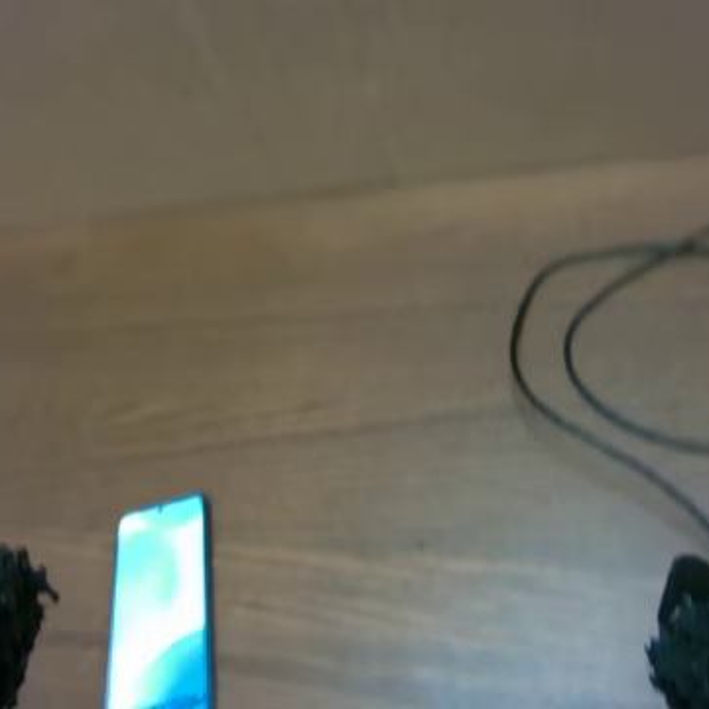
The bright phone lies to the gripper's left.
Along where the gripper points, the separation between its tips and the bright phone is 25.8 cm.
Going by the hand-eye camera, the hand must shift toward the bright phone down.
